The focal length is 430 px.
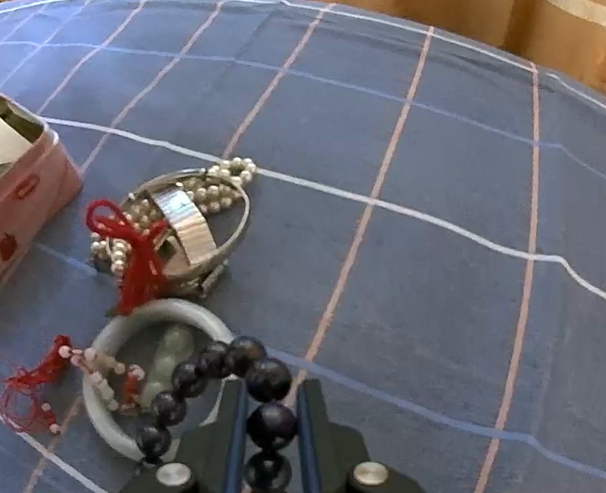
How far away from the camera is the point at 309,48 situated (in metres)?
0.296

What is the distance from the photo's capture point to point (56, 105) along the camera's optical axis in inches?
11.17

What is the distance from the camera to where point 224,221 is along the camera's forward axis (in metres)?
0.218

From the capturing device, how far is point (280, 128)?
0.253m

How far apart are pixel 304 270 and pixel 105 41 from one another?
0.298 meters

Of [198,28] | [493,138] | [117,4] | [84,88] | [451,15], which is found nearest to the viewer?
[493,138]

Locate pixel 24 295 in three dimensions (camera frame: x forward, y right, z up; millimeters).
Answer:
(197, -154, -24)

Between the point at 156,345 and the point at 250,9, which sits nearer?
the point at 156,345

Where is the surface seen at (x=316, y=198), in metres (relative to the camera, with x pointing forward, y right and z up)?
(0.223, 0.007, 0.026)

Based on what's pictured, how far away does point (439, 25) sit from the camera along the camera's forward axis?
63.0 centimetres

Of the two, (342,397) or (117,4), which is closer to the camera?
(342,397)

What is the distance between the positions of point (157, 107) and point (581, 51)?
61.6 cm

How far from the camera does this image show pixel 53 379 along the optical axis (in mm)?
169

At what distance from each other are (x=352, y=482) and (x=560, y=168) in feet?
0.799

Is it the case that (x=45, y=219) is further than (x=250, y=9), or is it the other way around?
(x=250, y=9)

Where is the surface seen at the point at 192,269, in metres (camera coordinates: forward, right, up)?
(0.186, -0.050, -0.010)

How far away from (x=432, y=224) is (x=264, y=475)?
0.152 metres

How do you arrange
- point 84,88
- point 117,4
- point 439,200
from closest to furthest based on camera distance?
1. point 439,200
2. point 84,88
3. point 117,4

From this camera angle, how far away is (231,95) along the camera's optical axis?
0.890 feet

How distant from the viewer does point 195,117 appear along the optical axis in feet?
0.859

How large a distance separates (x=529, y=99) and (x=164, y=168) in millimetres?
258

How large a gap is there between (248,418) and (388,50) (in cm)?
28.0

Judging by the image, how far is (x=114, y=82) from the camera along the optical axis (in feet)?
0.953
